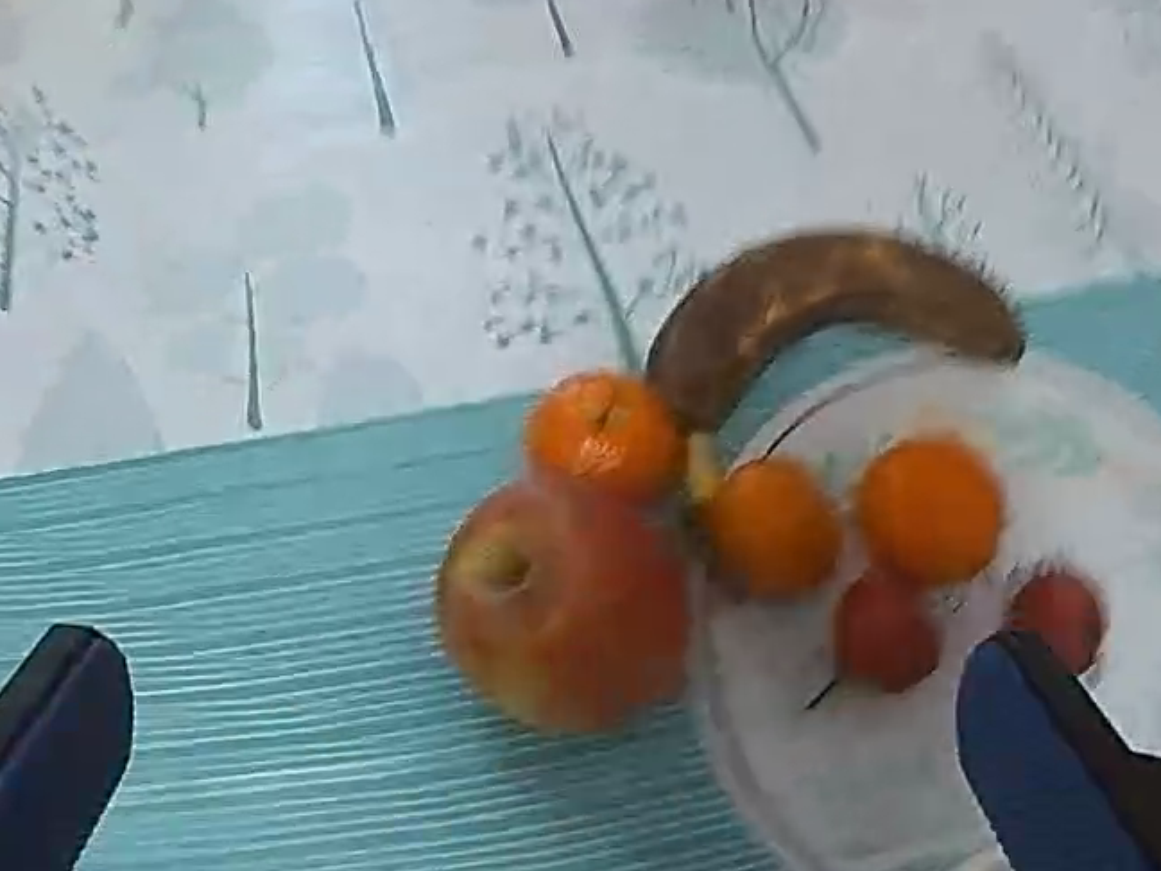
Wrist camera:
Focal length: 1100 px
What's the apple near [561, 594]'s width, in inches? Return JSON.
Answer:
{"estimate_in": 2.5}
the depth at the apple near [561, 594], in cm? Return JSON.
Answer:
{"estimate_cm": 26.4}
